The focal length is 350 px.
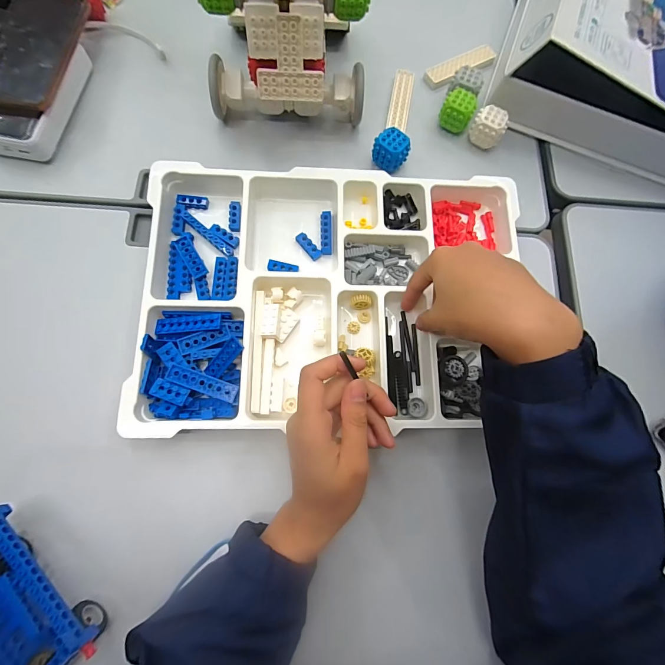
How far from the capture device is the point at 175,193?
365mm

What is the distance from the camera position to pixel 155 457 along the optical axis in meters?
0.325

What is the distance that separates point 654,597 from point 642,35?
526 mm

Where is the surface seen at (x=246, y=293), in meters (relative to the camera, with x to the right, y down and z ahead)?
(-0.082, -0.036, 0.328)

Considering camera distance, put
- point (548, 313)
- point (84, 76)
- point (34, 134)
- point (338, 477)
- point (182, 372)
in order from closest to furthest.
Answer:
point (548, 313) → point (338, 477) → point (182, 372) → point (34, 134) → point (84, 76)

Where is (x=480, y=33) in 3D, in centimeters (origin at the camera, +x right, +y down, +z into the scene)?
(20.9, -42.1, 48.9)

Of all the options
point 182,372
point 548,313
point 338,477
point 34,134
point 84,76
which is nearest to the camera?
point 548,313

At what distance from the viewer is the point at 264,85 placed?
1.090 ft

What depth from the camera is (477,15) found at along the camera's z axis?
0.506 m

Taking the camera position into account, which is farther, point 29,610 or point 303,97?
point 303,97

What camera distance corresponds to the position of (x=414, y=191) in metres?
0.377

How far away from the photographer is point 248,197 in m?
0.350

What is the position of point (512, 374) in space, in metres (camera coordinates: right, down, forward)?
(0.113, 0.026, 0.218)

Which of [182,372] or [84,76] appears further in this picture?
[84,76]

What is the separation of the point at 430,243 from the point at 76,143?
1.329 feet

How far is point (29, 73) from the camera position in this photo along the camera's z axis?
13.92 inches

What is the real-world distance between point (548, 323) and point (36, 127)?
495 mm

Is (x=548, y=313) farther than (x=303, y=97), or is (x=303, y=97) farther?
(x=303, y=97)

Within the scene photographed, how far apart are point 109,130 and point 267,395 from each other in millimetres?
358

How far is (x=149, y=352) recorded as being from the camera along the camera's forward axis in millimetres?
316

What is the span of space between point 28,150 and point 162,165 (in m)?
0.138

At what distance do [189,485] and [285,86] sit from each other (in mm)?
390

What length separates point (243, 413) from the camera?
0.305 meters
